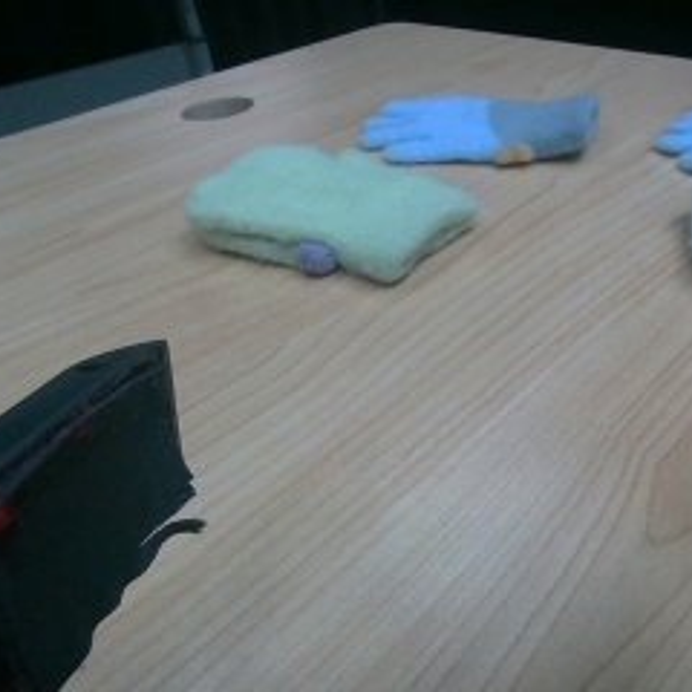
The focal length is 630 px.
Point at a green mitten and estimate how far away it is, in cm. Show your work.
Pixel: (307, 209)
Opposite edges: (192, 194), (466, 228)
Apparent span = sqrt((466 - 192)^2 + (228 - 194)^2) = 276 px
Actual span ≈ 11.6 cm
Depth = focal length * actual span / apparent span = 630 * 11.6 / 276 = 26.5 cm
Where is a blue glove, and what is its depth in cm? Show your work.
Pixel: (436, 128)
Opposite edges: (364, 129), (595, 129)
Apparent span = 595 - 364 = 231 px
Actual span ≈ 12.9 cm
Depth = focal length * actual span / apparent span = 630 * 12.9 / 231 = 35.2 cm
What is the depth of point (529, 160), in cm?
31.1
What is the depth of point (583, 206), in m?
0.278
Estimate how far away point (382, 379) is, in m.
0.196
